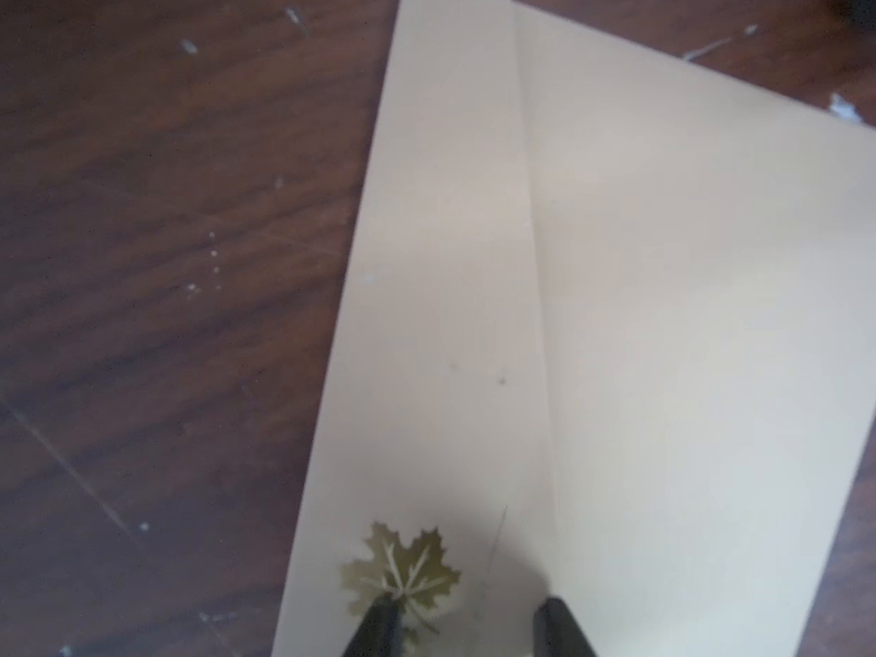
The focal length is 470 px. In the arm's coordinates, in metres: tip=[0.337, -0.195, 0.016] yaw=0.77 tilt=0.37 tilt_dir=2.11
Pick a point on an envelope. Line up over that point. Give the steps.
Envelope: at (700, 319)
Spot straight below the gripper: (462, 583)
Offset right in the picture ≈ 0.046 m
Offset up in the picture ≈ 0.050 m
Picture right, in the arm's axes = (cos(yaw), sin(yaw)) = (cos(0.77), sin(0.77)) = (0.718, 0.696)
Picture up, in the arm's axes = (-sin(yaw), cos(yaw)) = (-0.696, 0.718)
Move = offset right × picture right + offset up × picture up = 0.046 × (0.718, 0.696) + 0.050 × (-0.696, 0.718) = (-0.002, 0.068) m
New position = tip + move = (0.337, -0.195) + (-0.002, 0.068) = (0.335, -0.127) m
Distance to move = √((-0.002)² + 0.068²) = 0.068 m
Lined up to begin with (within 0.02 m)? 0.068 ≥ 0.02, so no
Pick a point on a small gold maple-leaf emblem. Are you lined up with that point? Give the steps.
Small gold maple-leaf emblem: at (400, 574)
Spot straight below the gripper: (462, 583)
Offset right in the picture ≈ -0.012 m
Offset up in the picture ≈ 0.003 m
Picture right, in the arm's axes = (cos(yaw), sin(yaw)) = (cos(0.77), sin(0.77)) = (0.718, 0.696)
Picture up, in the arm's axes = (-sin(yaw), cos(yaw)) = (-0.696, 0.718)
Move = offset right × picture right + offset up × picture up = -0.012 × (0.718, 0.696) + 0.003 × (-0.696, 0.718) = (-0.011, -0.006) m
New position = tip + move = (0.337, -0.195) + (-0.011, -0.006) = (0.326, -0.201) m
Distance to move = √((-0.011)² + (-0.006)²) = 0.013 m
Lined up (within 0.02 m)? 0.013 < 0.02, so yes
